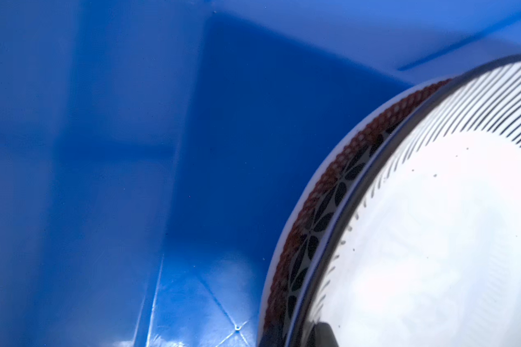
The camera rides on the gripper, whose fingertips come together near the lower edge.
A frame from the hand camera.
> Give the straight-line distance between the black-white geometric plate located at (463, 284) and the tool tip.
Approx. 10.3 centimeters
